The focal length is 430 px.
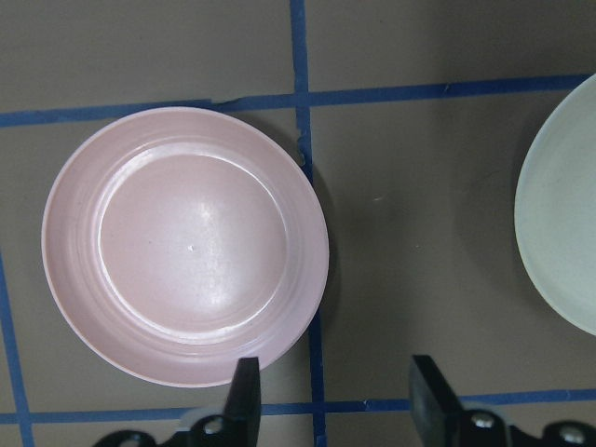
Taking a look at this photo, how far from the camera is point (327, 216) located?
0.32 meters

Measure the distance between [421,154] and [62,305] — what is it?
28.3 cm

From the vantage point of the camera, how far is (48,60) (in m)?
0.31

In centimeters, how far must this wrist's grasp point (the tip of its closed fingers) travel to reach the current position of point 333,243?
17.1

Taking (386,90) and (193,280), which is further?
(193,280)

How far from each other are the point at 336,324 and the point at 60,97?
0.27m

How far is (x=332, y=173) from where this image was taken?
316mm

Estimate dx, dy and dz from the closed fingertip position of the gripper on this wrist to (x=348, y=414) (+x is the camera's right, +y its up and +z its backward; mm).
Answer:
(27, -96, -189)

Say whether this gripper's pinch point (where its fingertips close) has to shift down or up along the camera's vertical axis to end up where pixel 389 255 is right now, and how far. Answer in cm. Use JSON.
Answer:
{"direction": "up", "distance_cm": 3.5}

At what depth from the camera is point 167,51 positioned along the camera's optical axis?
30.4 centimetres

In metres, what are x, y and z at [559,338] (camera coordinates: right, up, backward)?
(0.200, -0.087, -0.332)

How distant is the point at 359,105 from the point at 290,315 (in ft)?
0.53

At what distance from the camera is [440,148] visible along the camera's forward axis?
1.017 ft

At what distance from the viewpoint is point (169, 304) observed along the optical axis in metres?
0.34

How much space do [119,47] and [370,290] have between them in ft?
0.83

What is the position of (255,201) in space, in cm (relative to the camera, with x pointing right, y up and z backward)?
(-3.3, 1.7, -31.9)

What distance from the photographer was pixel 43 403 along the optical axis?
13.97 inches

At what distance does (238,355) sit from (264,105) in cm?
18.8

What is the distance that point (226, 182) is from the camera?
31.6 centimetres

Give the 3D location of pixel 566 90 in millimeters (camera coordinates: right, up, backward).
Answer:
(186, 94, -301)

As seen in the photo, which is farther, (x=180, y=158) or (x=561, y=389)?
(x=561, y=389)

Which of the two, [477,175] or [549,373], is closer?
[477,175]

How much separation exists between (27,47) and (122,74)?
0.07 meters

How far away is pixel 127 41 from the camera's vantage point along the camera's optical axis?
0.995 feet

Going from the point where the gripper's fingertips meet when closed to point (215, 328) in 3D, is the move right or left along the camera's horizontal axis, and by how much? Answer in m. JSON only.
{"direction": "left", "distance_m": 0.078}
